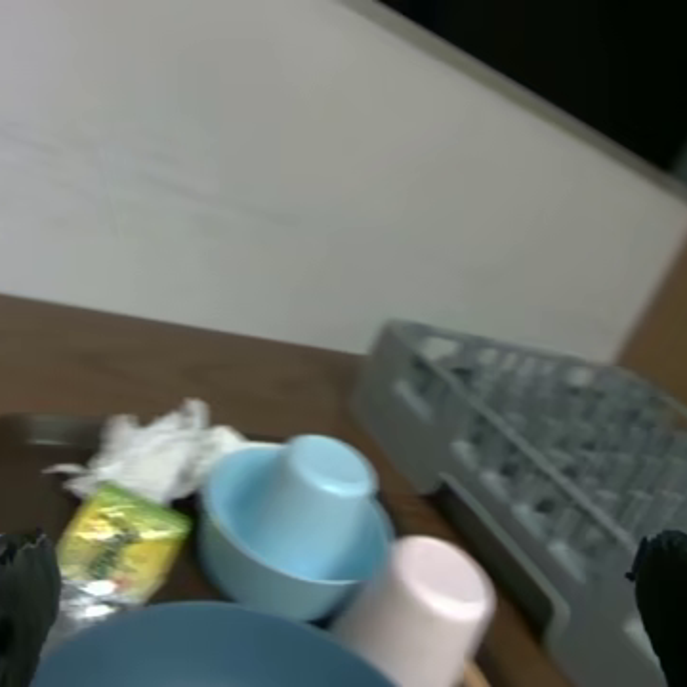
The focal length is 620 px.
The distance from the fingertips to the bowl located at (203, 642) is 227 mm.
